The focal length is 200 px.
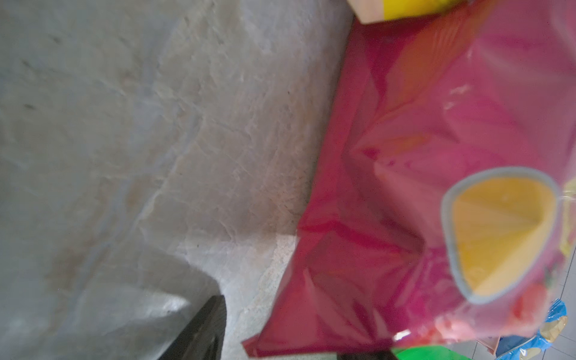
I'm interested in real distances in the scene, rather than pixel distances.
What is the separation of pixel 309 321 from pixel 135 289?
0.06 m

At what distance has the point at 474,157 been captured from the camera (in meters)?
0.06

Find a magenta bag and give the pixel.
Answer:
(421,140)

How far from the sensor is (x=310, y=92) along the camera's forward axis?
4.14 inches

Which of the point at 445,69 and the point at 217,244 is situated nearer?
the point at 445,69

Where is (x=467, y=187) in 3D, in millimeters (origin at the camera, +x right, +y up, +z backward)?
(58, 0, -62)

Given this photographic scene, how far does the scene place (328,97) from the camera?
114mm

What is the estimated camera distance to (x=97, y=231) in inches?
2.55

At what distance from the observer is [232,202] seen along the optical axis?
0.09 metres

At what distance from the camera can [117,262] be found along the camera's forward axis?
0.07 m

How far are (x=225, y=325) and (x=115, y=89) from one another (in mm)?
99

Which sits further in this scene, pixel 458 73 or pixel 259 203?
pixel 259 203

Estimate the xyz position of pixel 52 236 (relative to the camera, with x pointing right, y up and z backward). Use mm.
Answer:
(-67, -13, -59)

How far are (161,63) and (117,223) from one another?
52 mm

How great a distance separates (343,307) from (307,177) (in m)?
0.07

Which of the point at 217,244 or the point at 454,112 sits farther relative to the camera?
the point at 217,244

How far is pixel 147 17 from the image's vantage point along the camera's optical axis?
0.06 m

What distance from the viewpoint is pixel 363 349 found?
60 mm
